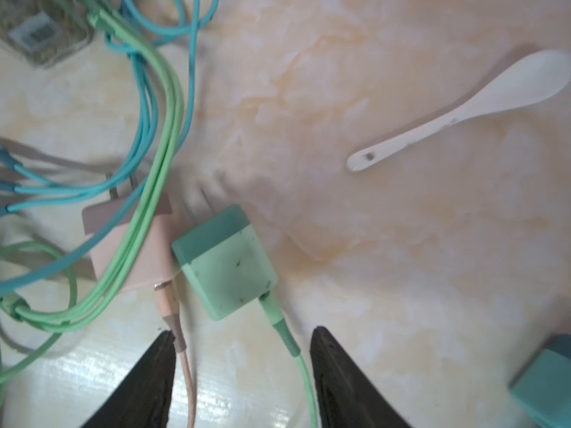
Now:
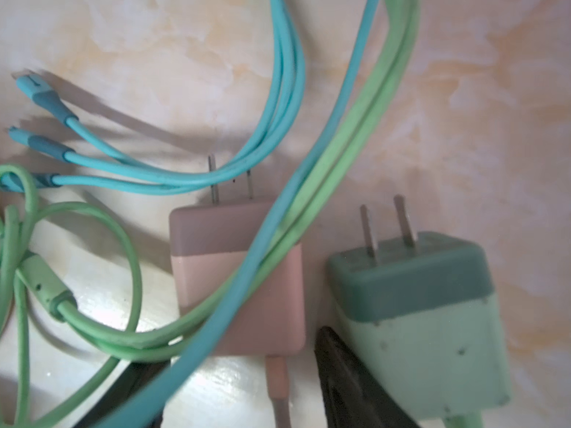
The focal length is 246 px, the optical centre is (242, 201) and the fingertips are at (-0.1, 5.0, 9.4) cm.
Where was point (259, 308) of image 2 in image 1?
[142, 260]
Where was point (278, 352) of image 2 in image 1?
[158, 281]
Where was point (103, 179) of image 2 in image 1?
[41, 200]
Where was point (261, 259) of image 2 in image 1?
[134, 226]
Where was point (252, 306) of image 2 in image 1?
[138, 259]
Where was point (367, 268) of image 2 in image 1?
[190, 231]
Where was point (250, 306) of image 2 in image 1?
[137, 259]
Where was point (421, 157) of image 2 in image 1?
[244, 154]
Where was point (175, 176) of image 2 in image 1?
[87, 188]
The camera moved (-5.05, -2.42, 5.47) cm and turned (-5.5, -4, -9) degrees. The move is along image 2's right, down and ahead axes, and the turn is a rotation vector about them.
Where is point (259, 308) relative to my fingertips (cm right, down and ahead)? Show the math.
Same point in image 1: (142, 260)
Lens distortion: small
With the camera's turn undone = (142, 260) rotated by (5.5, 4, 9) degrees = (157, 220)
Disparity in x = 157 − 259 = -102 px
Pixels from centre = 157 − 242 = -85 px
Depth = (focal length × move right − pixels from centre × move ahead) / disparity = (246 × (-5.05) − (-85) × 5.47) / (-102) = (-1242.3 − (-464.95)) / (-102) = -777.35 / (-102) = 7.6 cm
Right of the camera ≈ 0.5 cm
Down from the camera ≈ 3.1 cm
From the fingertips = (right, down, depth) − fingertips = (0.5, 3.1, 7.6) − (-0.1, 5.0, 9.4) = (0.6, -1.9, -1.8) cm
Is that point where the fingertips would close? no
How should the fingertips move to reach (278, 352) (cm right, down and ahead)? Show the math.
Same point in image 1: (158, 281)
Lens distortion: small
With the camera's turn undone = (158, 281) rotated by (5.5, 4, 9) degrees = (169, 242)
Disparity in y = 242 − 352 = -110 px
Pixels from centre = 242 − 201 = 41 px
Depth = (focal length × move down − pixels from centre × move ahead) / disparity = (246 × (-2.42) − 41 × 5.47) / (-110) = (-595.32 − 224.27) / (-110) = -819.59 / (-110) = 7.5 cm
Right of the camera ≈ 1.1 cm
Down from the camera ≈ 4.3 cm
From the fingertips = (right, down, depth) − fingertips = (1.1, 4.3, 7.5) − (-0.1, 5.0, 9.4) = (1.2, -0.7, -1.9) cm
Is that point where the fingertips would close? maybe
